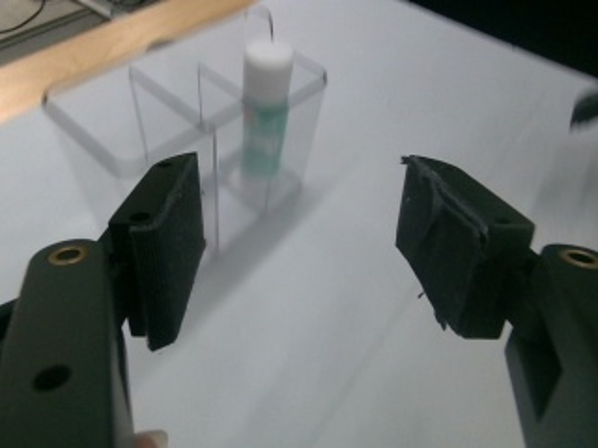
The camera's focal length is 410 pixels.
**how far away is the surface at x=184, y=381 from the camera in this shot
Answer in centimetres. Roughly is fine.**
About 20 centimetres

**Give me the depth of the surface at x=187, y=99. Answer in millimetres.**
About 227 millimetres

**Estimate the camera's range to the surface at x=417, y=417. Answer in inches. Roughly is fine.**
About 8 inches

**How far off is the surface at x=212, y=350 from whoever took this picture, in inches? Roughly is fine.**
About 8 inches

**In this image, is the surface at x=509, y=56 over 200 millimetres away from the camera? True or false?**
True

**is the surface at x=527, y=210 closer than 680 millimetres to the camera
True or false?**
True

